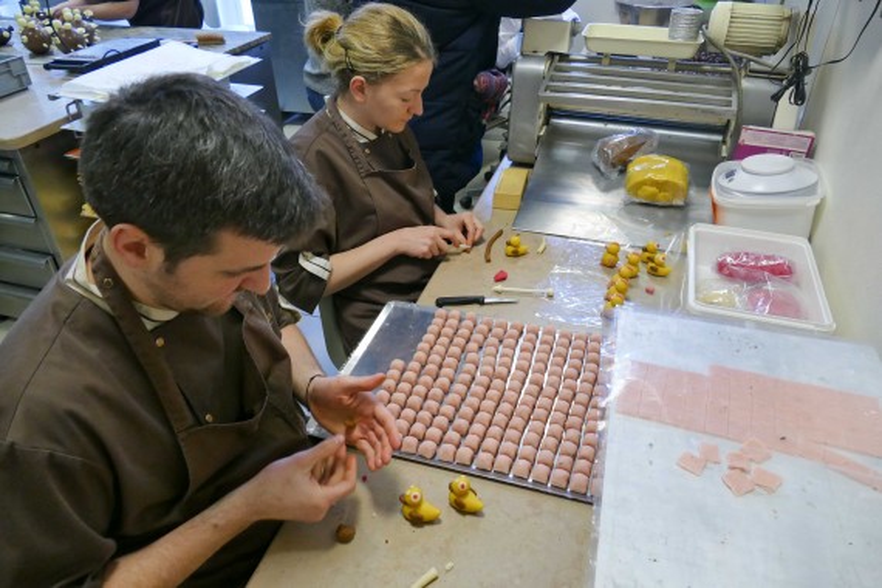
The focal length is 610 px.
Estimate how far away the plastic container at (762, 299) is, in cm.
128.5
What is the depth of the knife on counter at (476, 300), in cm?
134.6
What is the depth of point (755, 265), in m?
1.29
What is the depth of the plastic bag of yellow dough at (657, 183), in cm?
164.7
